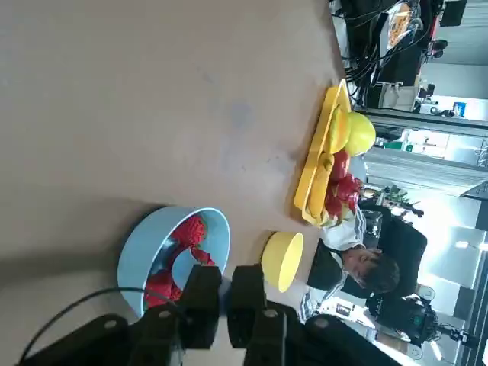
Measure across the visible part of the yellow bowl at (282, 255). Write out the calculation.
True size ≈ 10.0 cm
Edges: (272, 284), (289, 232)
Size in pixels = √((289 - 272)² + (284 - 232)²) = 55 px
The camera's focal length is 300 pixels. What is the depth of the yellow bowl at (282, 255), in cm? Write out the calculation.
Depth = focal length · true size / size in pixels = 300 · 10.0 / 55 = 54.5 cm
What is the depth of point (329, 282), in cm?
98.6
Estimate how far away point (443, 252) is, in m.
5.727
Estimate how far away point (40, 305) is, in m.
0.203
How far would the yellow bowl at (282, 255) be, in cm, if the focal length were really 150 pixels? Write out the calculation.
Depth = focal length · true size / size in pixels = 150 · 10.0 / 55 = 27.3 cm
